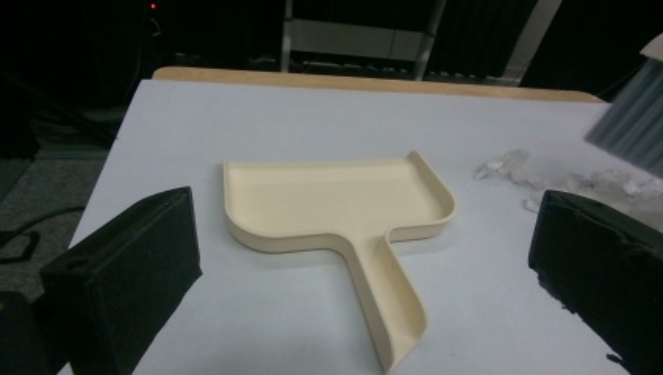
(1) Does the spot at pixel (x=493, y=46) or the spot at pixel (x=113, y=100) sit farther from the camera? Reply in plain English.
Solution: The spot at pixel (x=493, y=46) is further.
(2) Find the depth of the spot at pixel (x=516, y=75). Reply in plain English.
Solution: I'd say 8.6 ft.
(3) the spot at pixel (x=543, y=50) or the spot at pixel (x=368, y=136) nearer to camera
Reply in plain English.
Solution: The spot at pixel (x=368, y=136) is closer.
